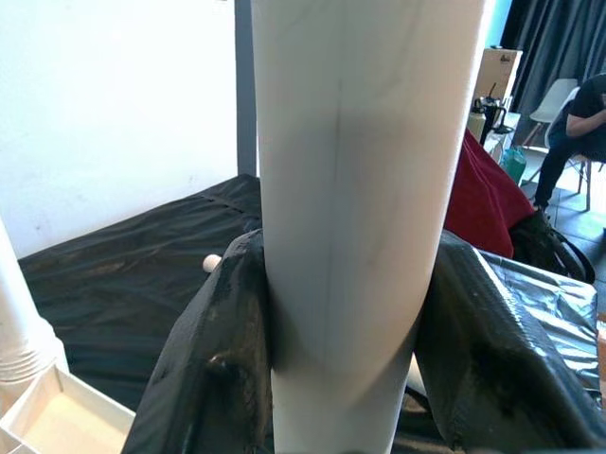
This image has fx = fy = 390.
> Of point <421, 299> and point <222, 217>, which has the smaller depth? Answer in a sentence.
Between point <421, 299> and point <222, 217>, the one more in the foreground is point <421, 299>.
> What depth does the camera see point <292, 296> at? I need it in cm. Answer in a sentence.
Point <292, 296> is at a depth of 6.8 cm.
> depth from camera for point <472, 278>
I need it in cm. Answer in a sentence.
Point <472, 278> is at a depth of 6.6 cm.
> the depth at point <409, 235>? I need it in cm. Answer in a sentence.
From the viewpoint of this photo, point <409, 235> is 6.1 cm away.
> Tell me the distance from the viewpoint to point <315, 399>. I need it in cm. Answer in a sentence.
The distance from the camera to point <315, 399> comes out to 7.8 cm.
> How far is point <298, 232> from where the picture was taken? I need it in cm. Answer in a sentence.
The camera is separated from point <298, 232> by 6.2 cm.
> how far is point <222, 217> from point <421, 299> in real life
I need it in cm. Answer in a sentence.
The real-world distance between point <421, 299> and point <222, 217> is approximately 78.2 cm.
